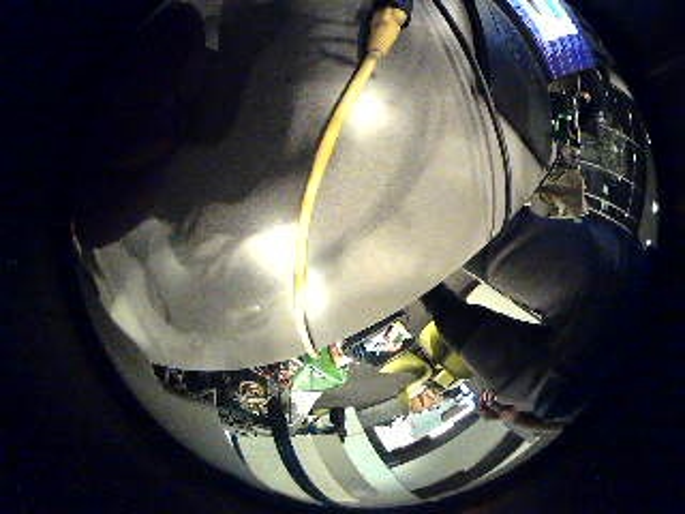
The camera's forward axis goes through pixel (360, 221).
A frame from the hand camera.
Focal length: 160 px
Estimate the distance between the camera and the spot at pixel (379, 191). [cm] Tell me briefly.
9.1 cm.
Find the difference in distance from the camera, the spot at pixel (379, 339) versus the spot at pixel (407, 80). [cm] Tell me briefly.
by 83.7 cm
how far is the spot at pixel (401, 185) from the spot at pixel (337, 168) in real life
[cm] Tell me briefly.
4.0 cm or so.
Give me the range from the camera to the spot at pixel (364, 71). [cm] Tell me briefly.
I'd say 6.1 cm.
What depth does the camera see the spot at pixel (405, 116) at (cm)? Tell me briefly.
That's 8.2 cm.
What's the camera depth reading for the spot at pixel (401, 185) (cm)? Tell me briefly.
It's roughly 9.5 cm from the lens.
